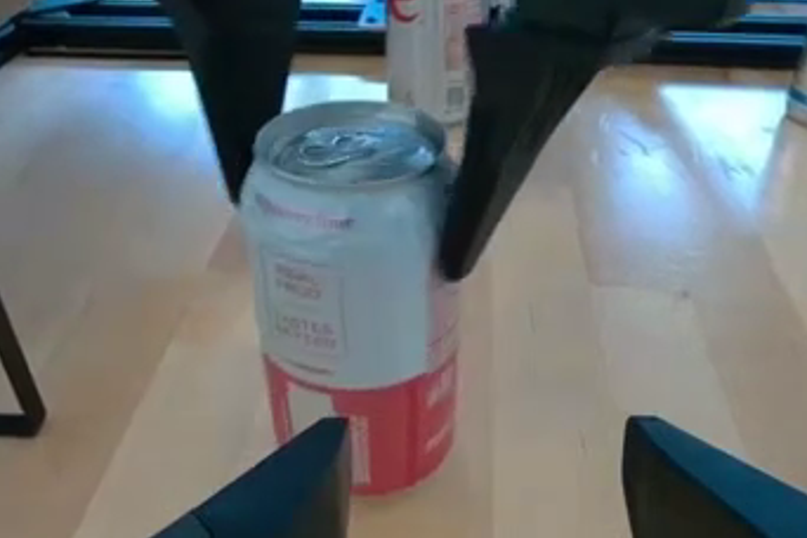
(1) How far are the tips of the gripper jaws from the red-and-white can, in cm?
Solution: 10 cm.
